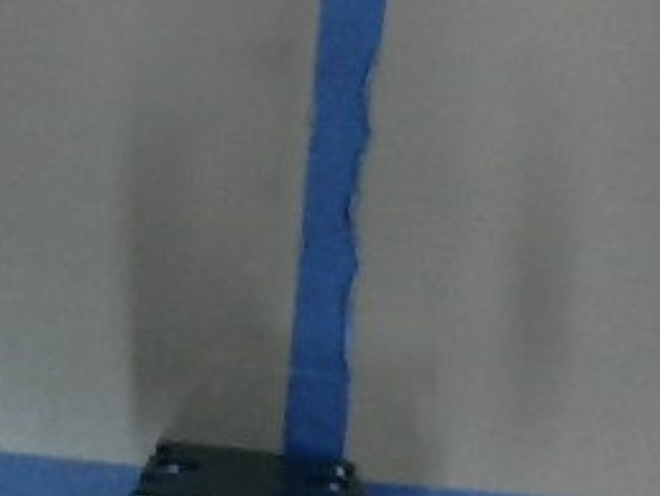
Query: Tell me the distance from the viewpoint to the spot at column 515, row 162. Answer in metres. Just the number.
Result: 0.185
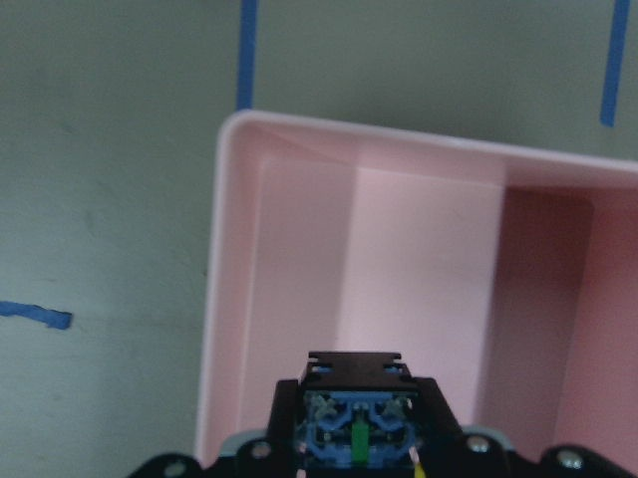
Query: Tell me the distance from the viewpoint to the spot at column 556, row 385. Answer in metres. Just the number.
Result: 0.317
